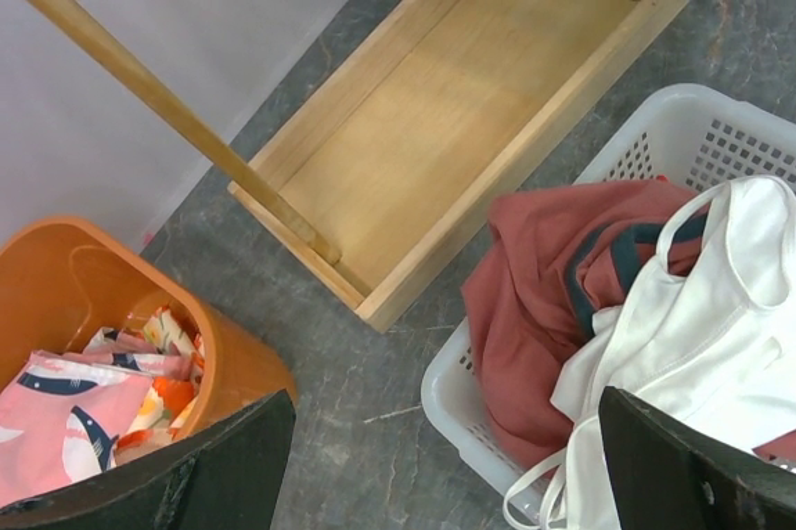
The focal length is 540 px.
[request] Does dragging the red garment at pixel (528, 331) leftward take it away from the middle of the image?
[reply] no
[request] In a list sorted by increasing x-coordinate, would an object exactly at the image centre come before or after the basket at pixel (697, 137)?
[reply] before
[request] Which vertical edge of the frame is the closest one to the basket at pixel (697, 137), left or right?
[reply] right
